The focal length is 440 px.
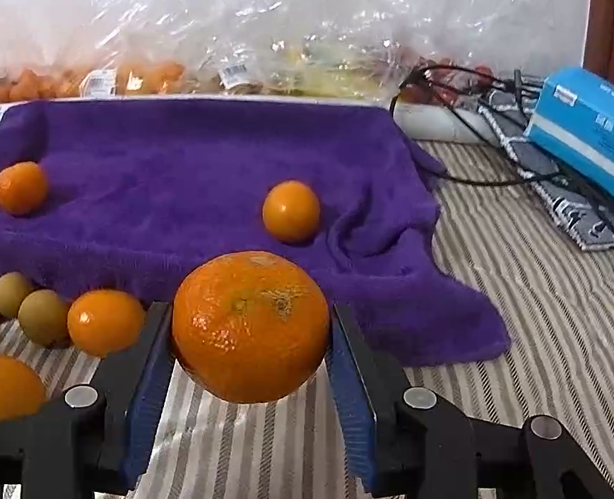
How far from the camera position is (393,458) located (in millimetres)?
72

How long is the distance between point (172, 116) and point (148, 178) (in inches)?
2.98

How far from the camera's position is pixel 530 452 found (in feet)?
0.221

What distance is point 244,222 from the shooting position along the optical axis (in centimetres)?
26.1

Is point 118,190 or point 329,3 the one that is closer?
point 118,190

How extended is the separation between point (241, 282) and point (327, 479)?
3.54 inches

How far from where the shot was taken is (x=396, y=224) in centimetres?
21.6

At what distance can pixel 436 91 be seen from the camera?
1.217 feet

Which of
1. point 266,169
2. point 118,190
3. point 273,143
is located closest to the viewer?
point 118,190

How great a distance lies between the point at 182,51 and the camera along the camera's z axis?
419mm

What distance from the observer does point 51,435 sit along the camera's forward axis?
63mm

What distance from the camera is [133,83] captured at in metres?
0.400

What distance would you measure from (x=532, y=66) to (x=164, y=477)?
23.83 inches

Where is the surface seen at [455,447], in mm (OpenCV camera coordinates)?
(27, 36, 69)

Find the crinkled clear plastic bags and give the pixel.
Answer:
(242,33)

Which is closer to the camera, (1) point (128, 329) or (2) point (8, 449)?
(2) point (8, 449)

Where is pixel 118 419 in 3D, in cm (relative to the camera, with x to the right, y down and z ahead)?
(-3.4, 3.3, 7.2)

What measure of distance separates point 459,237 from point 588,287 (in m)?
0.092
